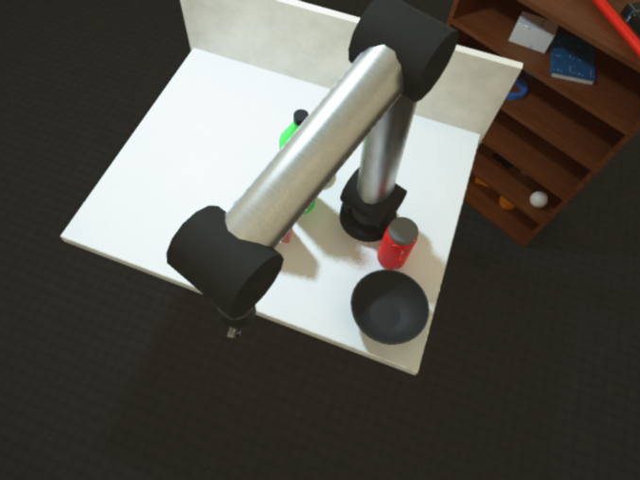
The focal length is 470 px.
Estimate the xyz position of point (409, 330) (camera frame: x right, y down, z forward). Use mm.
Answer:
(193, 195, 1034)

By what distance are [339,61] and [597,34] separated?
77.0 centimetres

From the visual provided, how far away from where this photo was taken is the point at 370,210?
1048mm

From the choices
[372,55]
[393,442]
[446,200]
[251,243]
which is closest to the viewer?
[251,243]

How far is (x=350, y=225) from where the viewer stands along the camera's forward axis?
1129 mm

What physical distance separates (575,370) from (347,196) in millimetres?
1423

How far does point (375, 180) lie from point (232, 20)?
68.1 cm

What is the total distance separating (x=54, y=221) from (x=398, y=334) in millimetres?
1740

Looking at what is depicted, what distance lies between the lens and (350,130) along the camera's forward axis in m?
0.62

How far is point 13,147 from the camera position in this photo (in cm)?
225.2

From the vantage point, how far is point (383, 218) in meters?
1.04

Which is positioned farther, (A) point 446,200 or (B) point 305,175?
(A) point 446,200

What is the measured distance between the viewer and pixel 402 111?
0.74 metres

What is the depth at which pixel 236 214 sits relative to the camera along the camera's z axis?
1.962ft

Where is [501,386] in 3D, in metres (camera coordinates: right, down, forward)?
(0.707, 0.570, 1.874)

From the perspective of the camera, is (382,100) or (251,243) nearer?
(251,243)

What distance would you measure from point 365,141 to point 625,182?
6.785 feet

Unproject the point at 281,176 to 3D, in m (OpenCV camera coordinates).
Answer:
(-0.049, -0.081, 0.602)

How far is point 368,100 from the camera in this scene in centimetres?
62.3

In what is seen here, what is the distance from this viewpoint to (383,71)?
0.63 metres

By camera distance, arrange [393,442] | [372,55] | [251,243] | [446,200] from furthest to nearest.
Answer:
[393,442]
[446,200]
[372,55]
[251,243]

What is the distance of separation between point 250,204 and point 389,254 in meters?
0.53

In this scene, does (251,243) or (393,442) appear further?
(393,442)
